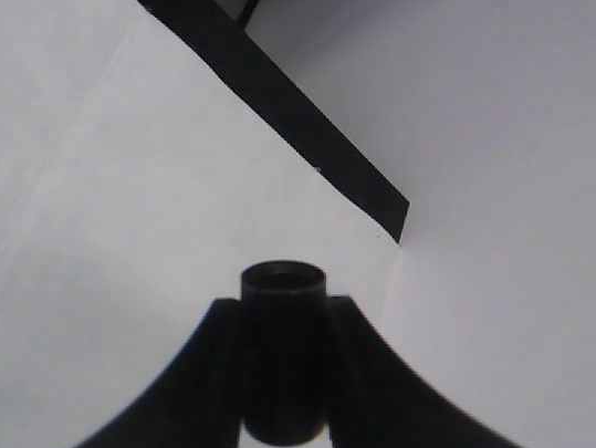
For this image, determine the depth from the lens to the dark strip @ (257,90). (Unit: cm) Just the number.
50.1
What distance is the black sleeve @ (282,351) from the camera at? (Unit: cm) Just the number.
11.1
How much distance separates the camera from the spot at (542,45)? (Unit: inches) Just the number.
25.9
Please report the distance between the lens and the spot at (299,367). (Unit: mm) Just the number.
113
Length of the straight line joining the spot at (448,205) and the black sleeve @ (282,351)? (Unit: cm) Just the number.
55.3
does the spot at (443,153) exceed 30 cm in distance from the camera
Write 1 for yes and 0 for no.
1
